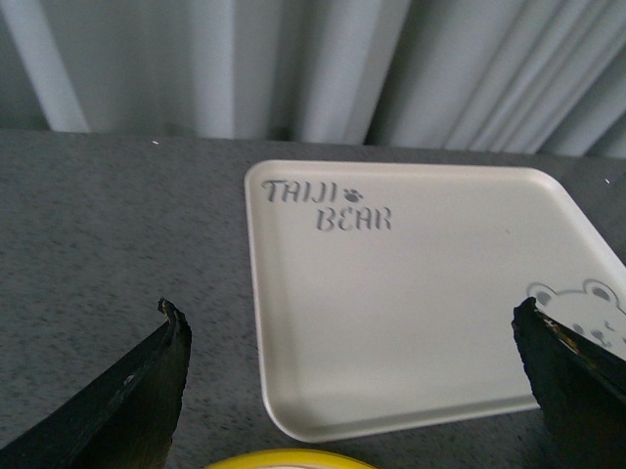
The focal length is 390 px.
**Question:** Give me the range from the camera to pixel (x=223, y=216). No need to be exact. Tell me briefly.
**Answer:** I'd estimate 39 centimeters.

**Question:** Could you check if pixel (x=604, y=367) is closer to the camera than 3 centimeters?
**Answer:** No.

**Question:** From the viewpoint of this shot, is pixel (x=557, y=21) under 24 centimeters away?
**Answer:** No.

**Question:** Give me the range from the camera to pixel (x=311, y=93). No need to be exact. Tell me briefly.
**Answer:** Close to 42 centimeters.

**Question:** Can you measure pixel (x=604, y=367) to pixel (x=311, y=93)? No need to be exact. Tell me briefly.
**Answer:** 39 centimeters

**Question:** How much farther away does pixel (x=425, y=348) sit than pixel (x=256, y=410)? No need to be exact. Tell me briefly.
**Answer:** Just about 6 centimeters.

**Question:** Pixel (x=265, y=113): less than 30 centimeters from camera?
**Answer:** No.

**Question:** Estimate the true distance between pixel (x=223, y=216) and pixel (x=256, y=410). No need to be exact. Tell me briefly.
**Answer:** Approximately 19 centimeters.

